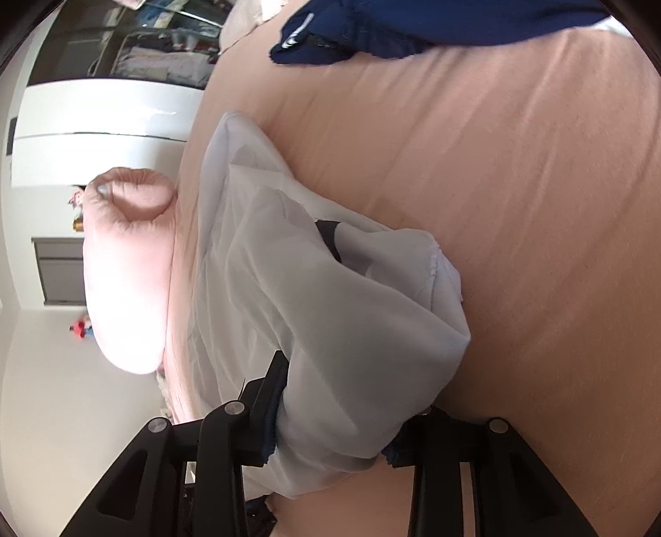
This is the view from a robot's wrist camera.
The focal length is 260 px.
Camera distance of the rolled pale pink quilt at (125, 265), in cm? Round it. 67
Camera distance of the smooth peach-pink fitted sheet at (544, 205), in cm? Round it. 6
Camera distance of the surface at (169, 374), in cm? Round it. 89
